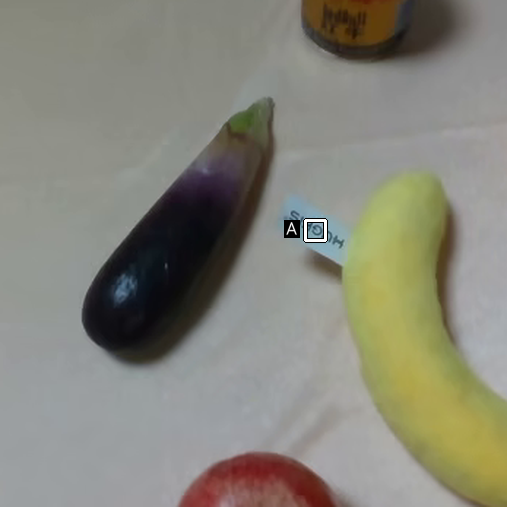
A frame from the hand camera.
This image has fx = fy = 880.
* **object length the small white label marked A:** 0.03 meters
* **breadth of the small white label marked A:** 0.02 meters
